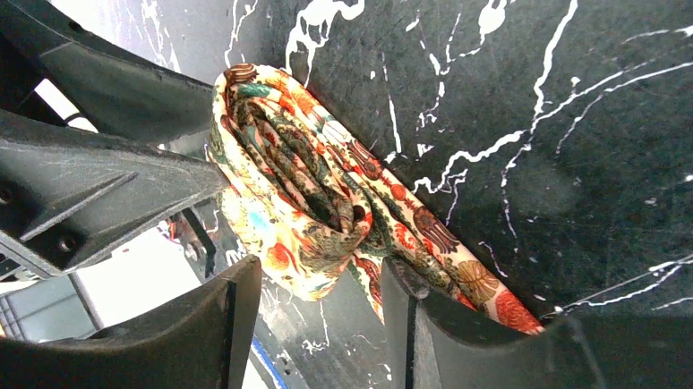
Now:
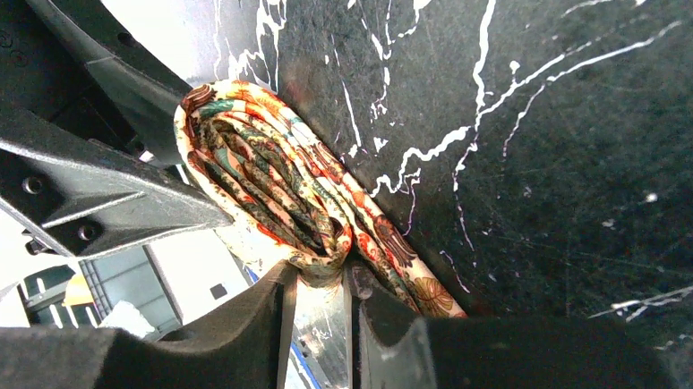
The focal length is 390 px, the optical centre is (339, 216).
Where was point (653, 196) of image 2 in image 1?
[691, 176]
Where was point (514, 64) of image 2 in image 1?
[575, 79]
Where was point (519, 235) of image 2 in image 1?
[565, 219]
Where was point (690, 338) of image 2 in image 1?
out of view
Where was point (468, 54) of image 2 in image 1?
[531, 71]
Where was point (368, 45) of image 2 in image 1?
[424, 62]
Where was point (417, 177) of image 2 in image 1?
[463, 177]
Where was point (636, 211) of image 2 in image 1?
[675, 189]
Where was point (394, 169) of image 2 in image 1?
[437, 171]
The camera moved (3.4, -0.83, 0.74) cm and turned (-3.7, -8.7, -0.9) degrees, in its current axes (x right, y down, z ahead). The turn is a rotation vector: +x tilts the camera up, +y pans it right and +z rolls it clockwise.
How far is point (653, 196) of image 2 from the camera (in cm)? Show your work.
In image 1: (691, 176)
Lens distortion: small
With the camera's turn undone = (691, 176) rotated by (3.7, 8.7, 0.9) degrees = (822, 148)
Parallax in x = 822 - 653 = 169 px
Pixels from centre = 822 - 339 = 483 px
Depth = (focal length × move right - pixels from centre × move ahead) / parallax = (390 × 3.4 - 483 × 0.74) / 169 = (1326 - 357.42) / 169 = 968.58 / 169 = 5.7 cm
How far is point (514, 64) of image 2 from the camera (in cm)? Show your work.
In image 1: (575, 79)
Lens distortion: small
With the camera's turn undone = (575, 79) rotated by (3.7, 8.7, 0.9) degrees = (676, 37)
Parallax in x = 676 - 514 = 162 px
Pixels from centre = 676 - 339 = 337 px
Depth = (focal length × move right - pixels from centre × move ahead) / parallax = (390 × 3.4 - 337 × 0.74) / 162 = (1326 - 249.38) / 162 = 1076.62 / 162 = 6.6 cm
